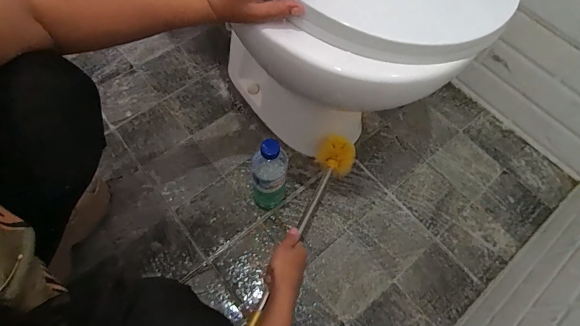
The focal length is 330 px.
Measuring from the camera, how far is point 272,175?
2.066 ft

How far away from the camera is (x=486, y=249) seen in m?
0.72

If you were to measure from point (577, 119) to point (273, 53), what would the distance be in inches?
27.53

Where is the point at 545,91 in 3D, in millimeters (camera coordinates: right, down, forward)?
(563, -157, 757)

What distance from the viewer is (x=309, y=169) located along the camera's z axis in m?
0.79

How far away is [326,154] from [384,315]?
1.108ft

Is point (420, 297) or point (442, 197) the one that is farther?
point (442, 197)

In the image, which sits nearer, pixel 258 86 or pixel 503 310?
pixel 503 310

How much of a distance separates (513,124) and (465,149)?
13.5 centimetres

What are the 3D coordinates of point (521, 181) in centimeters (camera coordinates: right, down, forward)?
(54.3, 4.4, 80.3)

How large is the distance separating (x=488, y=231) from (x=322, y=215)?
1.202ft

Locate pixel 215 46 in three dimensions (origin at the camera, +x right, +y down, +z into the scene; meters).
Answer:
(-0.208, -0.324, 0.925)

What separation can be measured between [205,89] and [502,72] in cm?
71.7

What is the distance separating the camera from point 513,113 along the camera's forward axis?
83.2 centimetres

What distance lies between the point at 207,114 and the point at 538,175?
813 millimetres

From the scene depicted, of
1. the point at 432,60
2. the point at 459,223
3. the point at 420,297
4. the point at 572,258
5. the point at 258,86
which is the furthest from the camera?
the point at 258,86

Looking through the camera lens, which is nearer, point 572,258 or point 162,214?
point 572,258

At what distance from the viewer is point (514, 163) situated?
2.695 feet

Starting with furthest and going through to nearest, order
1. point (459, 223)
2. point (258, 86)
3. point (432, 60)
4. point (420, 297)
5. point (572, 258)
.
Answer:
point (258, 86) > point (459, 223) > point (420, 297) > point (572, 258) > point (432, 60)

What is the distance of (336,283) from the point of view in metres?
0.67

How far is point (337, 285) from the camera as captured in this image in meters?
0.67

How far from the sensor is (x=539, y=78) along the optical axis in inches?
29.67

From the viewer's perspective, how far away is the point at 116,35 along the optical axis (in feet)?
1.29
